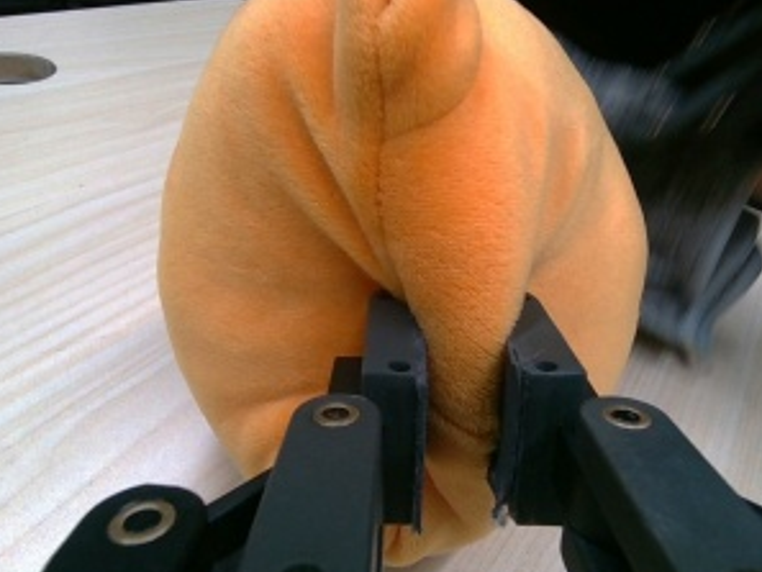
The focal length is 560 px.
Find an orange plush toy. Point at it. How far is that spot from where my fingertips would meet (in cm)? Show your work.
Where the fingertips would meet: at (450, 339), depth ≈ 11.4 cm
Orange plush toy: at (396, 162), depth ≈ 7.7 cm
Forward = object depth − fingertip depth = 7.7 − 11.4 = -3.7 cm
Right of the fingertips ≈ -1.0 cm
Down from the fingertips ≈ -2.7 cm
Straight-line distance = √(forward² + right² + down²) = √((-3.7)² + (-1.0)² + (-2.7)²) = 4.7 cm
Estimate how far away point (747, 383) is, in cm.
22.4
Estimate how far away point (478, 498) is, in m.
0.10
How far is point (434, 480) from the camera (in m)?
0.10
